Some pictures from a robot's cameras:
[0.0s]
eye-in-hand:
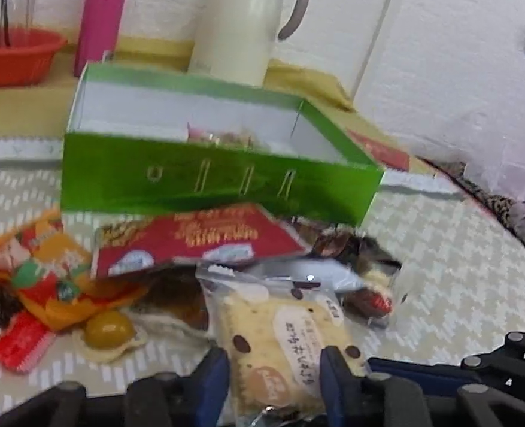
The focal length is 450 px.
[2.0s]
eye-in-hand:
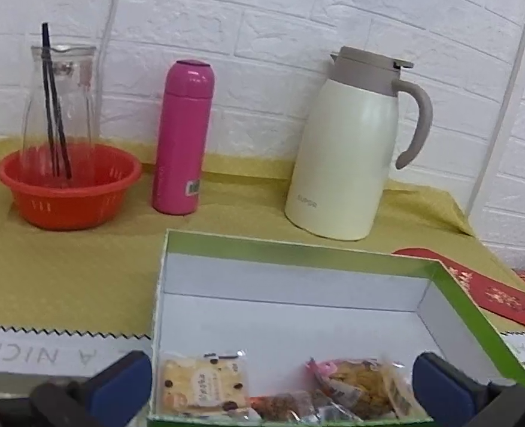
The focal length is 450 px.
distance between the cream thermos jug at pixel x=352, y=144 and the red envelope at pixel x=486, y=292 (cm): 26.7
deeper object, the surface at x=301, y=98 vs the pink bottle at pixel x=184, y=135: surface at x=301, y=98
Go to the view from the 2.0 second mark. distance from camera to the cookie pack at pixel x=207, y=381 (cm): 29.6
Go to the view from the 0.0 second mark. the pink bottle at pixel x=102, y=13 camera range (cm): 59.1
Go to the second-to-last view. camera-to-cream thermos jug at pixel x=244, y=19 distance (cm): 64.9
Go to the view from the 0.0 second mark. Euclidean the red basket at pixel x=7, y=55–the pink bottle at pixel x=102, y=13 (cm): 16.6
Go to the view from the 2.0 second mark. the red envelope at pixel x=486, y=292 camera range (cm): 53.6
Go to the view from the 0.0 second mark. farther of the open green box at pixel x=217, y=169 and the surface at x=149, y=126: surface at x=149, y=126
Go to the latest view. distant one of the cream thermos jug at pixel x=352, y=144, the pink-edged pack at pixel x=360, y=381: cream thermos jug
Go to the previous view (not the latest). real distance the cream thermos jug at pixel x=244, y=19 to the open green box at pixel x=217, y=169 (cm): 40.4
